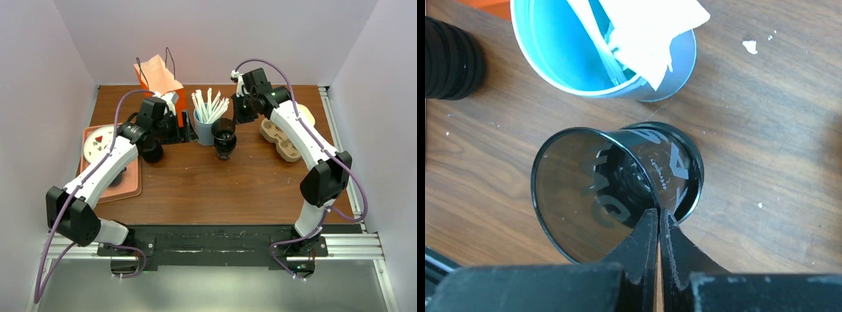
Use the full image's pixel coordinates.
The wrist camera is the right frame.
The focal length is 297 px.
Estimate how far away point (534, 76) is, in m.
0.363
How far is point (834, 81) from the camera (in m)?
0.297
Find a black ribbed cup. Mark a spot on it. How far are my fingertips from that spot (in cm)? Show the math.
Where the fingertips would meet: pixel (659, 212), depth ≈ 14.9 cm
Black ribbed cup: pixel (445, 55), depth ≈ 32.0 cm
Forward = object depth - fingertip depth = 32.0 - 14.9 = 17.1 cm
Right of the fingertips ≈ -23.5 cm
Down from the fingertips ≈ -15.1 cm
Total distance = √(forward² + right² + down²) = √(17.1² + (-23.5)² + (-15.1)²) = 32.8 cm
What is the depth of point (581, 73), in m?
0.246
